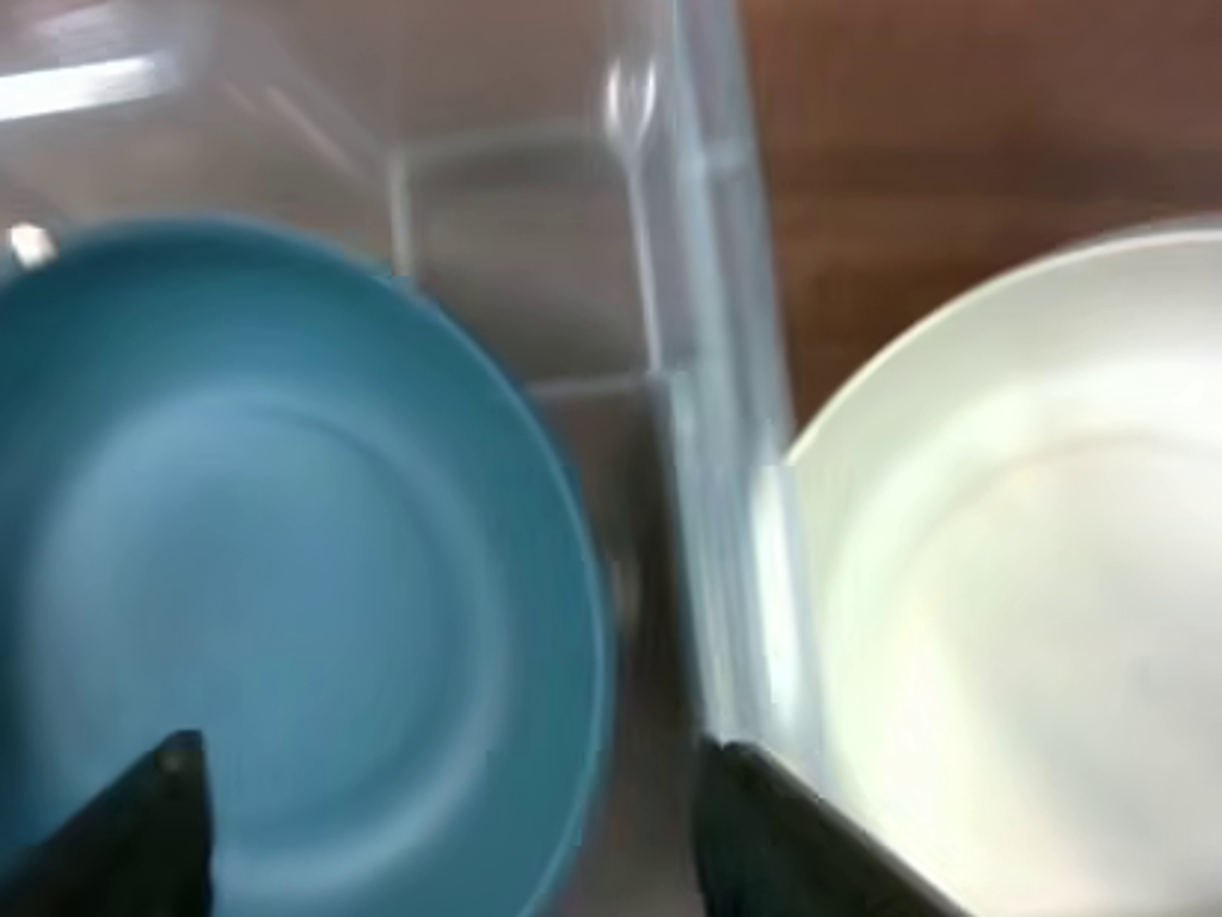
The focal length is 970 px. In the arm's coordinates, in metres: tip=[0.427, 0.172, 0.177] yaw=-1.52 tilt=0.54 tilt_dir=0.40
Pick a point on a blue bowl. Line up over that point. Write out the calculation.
Blue bowl: at (206, 595)
Where the gripper would land: (610, 596)
Gap right in the picture ≈ -0.107 m
Gap up in the picture ≈ 0.000 m
Picture right, in the arm's axes = (cos(yaw), sin(yaw)) = (cos(-1.52), sin(-1.52)) = (0.051, -0.999)
Picture up, in the arm's axes = (-sin(yaw), cos(yaw)) = (0.999, 0.051)
Move = gap right × picture right + gap up × picture up = -0.107 × (0.051, -0.999) + 0.000 × (0.999, 0.051) = (-0.005, 0.107) m
Target = tip + move = (0.427, 0.172) + (-0.005, 0.107) = (0.422, 0.279) m
Length of the move = √((-0.005)² + 0.107²) = 0.107 m
Already lined up (within 0.02 m)? 0.107 ≥ 0.02, so no
